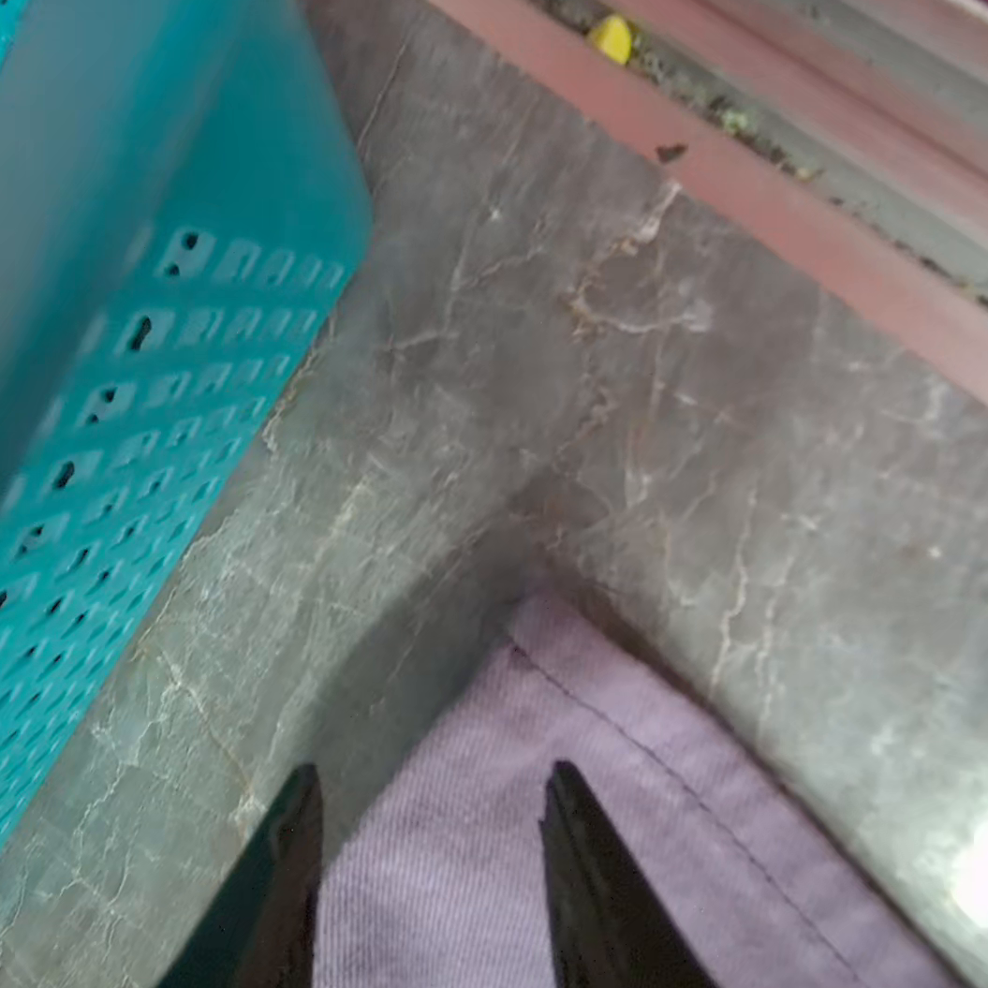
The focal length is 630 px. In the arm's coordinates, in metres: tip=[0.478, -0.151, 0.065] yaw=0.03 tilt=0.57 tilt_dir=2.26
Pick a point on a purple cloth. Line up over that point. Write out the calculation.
Purple cloth: at (431, 936)
Spot straight below the gripper: (492, 714)
Error right in the picture ~ -0.013 m
Error up in the picture ~ -0.048 m
Picture right, in the arm's axes = (cos(yaw), sin(yaw)) = (cos(0.03), sin(0.03)) = (1.000, 0.030)
Picture up, in the arm's axes = (-sin(yaw), cos(yaw)) = (-0.030, 1.000)
Move = error right * picture right + error up * picture up = -0.013 * (1.000, 0.030) + (-0.048) * (-0.030, 1.000) = (-0.012, -0.048) m
Goal = tip + move = (0.478, -0.151) + (-0.012, -0.048) = (0.466, -0.199) m
Length of the move = sqrt((-0.012)**2 + (-0.048)**2) = 0.049 m
Lined up already (within 0.02 m)? 0.049 >= 0.02, so no
